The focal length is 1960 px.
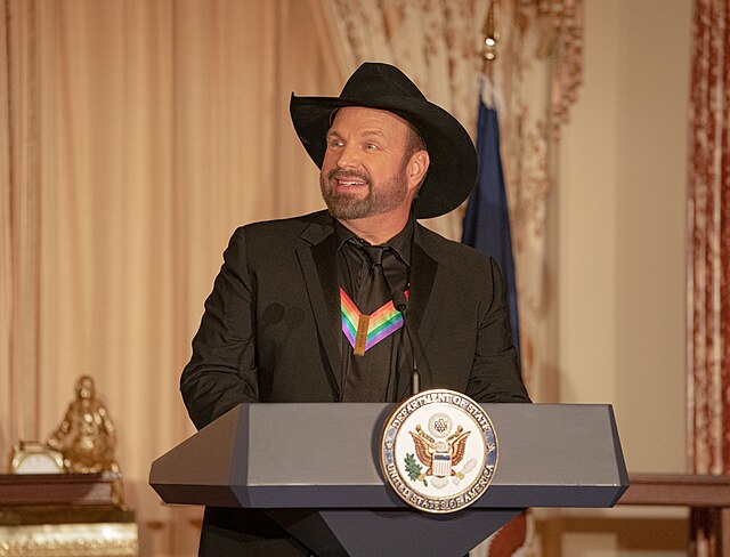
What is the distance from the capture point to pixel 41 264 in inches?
331

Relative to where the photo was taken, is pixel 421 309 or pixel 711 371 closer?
pixel 421 309

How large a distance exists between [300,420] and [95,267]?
5916 mm

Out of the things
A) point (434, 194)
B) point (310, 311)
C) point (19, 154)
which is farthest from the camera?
point (19, 154)

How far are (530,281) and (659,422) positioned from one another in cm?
85

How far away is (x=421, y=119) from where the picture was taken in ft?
13.2

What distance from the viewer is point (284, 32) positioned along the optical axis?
28.9 feet

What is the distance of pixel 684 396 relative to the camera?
8.59 meters

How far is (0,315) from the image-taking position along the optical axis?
8274 millimetres

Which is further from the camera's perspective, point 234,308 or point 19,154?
point 19,154

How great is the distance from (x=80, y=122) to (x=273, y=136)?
0.85 m

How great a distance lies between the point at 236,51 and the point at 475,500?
20.4ft

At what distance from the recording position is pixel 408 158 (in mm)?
4060

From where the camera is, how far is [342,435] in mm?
2690

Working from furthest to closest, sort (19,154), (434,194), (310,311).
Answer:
(19,154)
(434,194)
(310,311)

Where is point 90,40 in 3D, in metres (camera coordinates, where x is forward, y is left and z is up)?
(8.58, 1.20, 1.04)

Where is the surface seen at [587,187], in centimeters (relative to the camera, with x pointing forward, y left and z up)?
(881, -100, 41)

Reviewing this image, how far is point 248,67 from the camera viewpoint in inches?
344

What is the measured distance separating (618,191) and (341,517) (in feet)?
20.3

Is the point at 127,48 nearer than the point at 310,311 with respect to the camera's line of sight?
No

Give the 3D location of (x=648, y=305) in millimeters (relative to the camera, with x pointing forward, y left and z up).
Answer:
(8752, -1265, -120)

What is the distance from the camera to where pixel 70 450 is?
298 inches

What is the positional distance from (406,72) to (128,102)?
1.25 m
